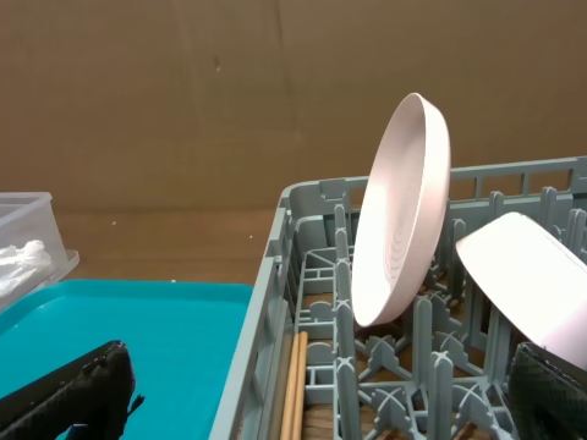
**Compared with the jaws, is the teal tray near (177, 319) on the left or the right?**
I'm going with left.

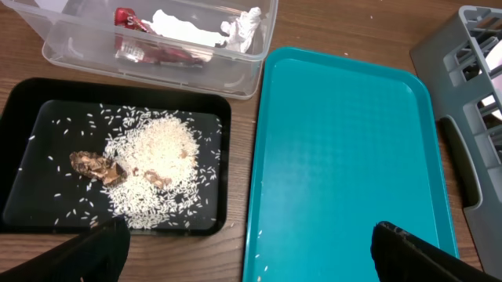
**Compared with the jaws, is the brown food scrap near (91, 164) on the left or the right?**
I'm going with left.

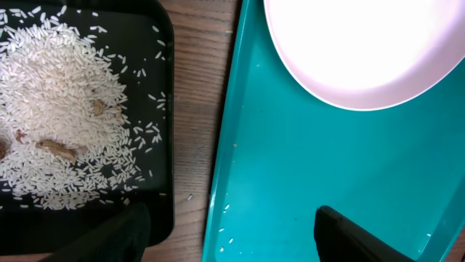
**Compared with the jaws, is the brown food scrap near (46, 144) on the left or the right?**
I'm going with left.

